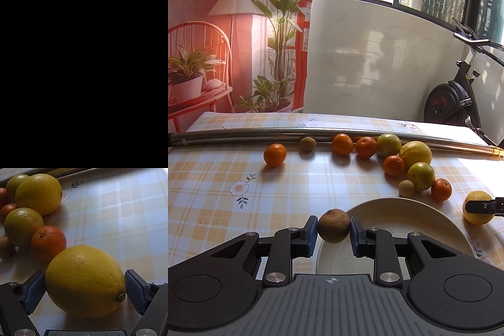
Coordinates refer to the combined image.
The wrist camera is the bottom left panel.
For my lab report, what is the width of the big yellow lemon near x=86, y=278 (m)?
Answer:
0.050 meters
